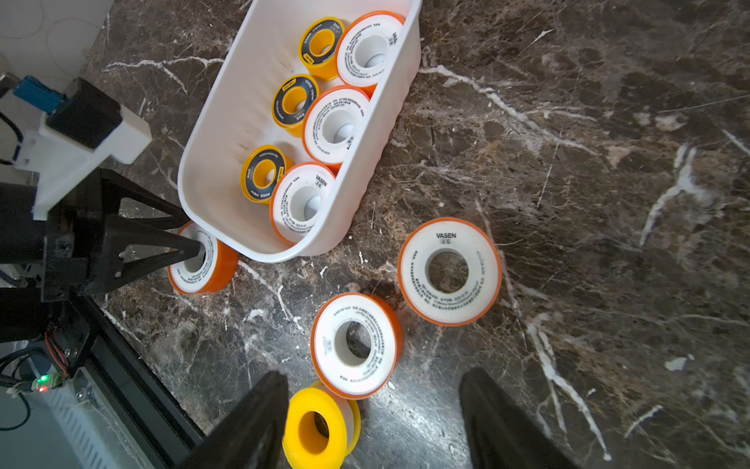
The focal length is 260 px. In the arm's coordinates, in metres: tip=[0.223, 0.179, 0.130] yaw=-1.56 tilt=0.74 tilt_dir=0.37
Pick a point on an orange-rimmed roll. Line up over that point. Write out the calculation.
Orange-rimmed roll: at (355, 376)
Where the gripper would land: (422, 336)
Gap right in the picture: about -0.047 m
Gap up in the picture: about -0.026 m
Picture right, in the arm's axes = (cos(yaw), sin(yaw)) = (cos(-1.56), sin(-1.56)) = (0.011, -1.000)
Picture up, in the arm's axes = (-sin(yaw), cos(yaw)) = (1.000, 0.011)
Move = gap right * picture right + gap up * picture up = -0.047 * (0.011, -1.000) + (-0.026) * (1.000, 0.011) = (-0.027, 0.047) m
New position = tip + move = (0.223, 0.179) + (-0.027, 0.047) = (0.196, 0.226) m
Length of the move = sqrt((-0.027)^2 + 0.047^2) = 0.054 m
Lined up before the move (within 0.02 m)? 0.054 >= 0.02, so no
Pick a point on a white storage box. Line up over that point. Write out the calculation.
White storage box: at (235, 126)
Where the gripper would land: (422, 336)
Gap right in the picture: about -0.174 m
Gap up in the picture: about 0.183 m
Picture right, in the arm's axes = (cos(yaw), sin(yaw)) = (cos(-1.56), sin(-1.56)) = (0.011, -1.000)
Picture up, in the arm's axes = (-sin(yaw), cos(yaw)) = (1.000, 0.011)
Move = gap right * picture right + gap up * picture up = -0.174 * (0.011, -1.000) + 0.183 * (1.000, 0.011) = (0.181, 0.176) m
New position = tip + move = (0.223, 0.179) + (0.181, 0.176) = (0.404, 0.355) m
Length of the move = sqrt(0.181^2 + 0.176^2) = 0.252 m
Lined up before the move (within 0.02 m)? 0.252 >= 0.02, so no
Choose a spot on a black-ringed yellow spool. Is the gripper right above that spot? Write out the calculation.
Black-ringed yellow spool: at (295, 96)
Where the gripper would land: (422, 336)
Gap right in the picture: about -0.122 m
Gap up in the picture: about 0.217 m
Picture right, in the arm's axes = (cos(yaw), sin(yaw)) = (cos(-1.56), sin(-1.56)) = (0.011, -1.000)
Picture up, in the arm's axes = (-sin(yaw), cos(yaw)) = (1.000, 0.011)
Move = gap right * picture right + gap up * picture up = -0.122 * (0.011, -1.000) + 0.217 * (1.000, 0.011) = (0.216, 0.124) m
New position = tip + move = (0.223, 0.179) + (0.216, 0.124) = (0.439, 0.303) m
Length of the move = sqrt(0.216^2 + 0.124^2) = 0.249 m
Lined up (within 0.02 m)? 0.249 >= 0.02, so no
